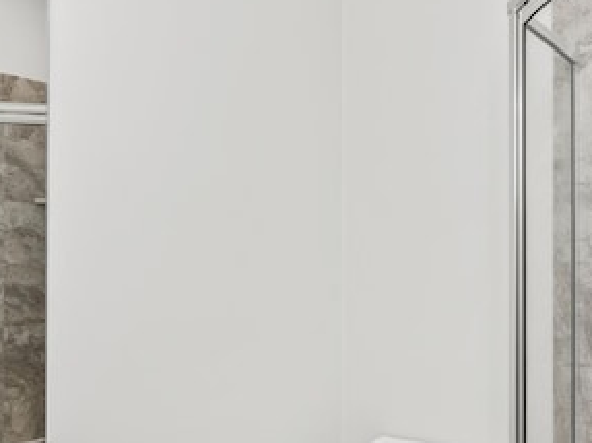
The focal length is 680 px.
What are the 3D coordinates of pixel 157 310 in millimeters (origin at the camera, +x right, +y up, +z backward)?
(-358, -239, -1851)

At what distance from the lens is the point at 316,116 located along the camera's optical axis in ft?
7.79

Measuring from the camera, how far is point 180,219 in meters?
1.93

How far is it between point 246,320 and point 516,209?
0.89 meters

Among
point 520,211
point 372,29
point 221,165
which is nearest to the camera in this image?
point 520,211

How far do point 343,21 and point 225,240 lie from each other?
0.97 meters

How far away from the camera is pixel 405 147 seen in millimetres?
2287

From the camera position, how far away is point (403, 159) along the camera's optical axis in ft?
7.51

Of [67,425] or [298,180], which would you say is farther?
[298,180]

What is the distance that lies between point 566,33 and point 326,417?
4.98ft

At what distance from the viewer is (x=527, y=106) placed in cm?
158

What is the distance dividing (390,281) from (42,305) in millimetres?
1119

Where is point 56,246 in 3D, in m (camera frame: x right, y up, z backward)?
(-0.54, -0.06, -1.66)

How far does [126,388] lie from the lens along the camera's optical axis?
176 centimetres

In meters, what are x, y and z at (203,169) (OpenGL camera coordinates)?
(-0.25, 0.14, -2.00)

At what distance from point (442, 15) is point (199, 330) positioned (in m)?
1.25

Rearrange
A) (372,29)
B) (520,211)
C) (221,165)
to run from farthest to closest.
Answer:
(372,29)
(221,165)
(520,211)

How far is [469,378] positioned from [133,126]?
1226 mm

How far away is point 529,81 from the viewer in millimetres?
1575

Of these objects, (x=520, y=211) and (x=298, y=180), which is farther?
(x=298, y=180)

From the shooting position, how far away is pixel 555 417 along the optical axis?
4.52 ft

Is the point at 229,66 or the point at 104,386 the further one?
the point at 229,66

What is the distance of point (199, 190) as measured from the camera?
6.50ft
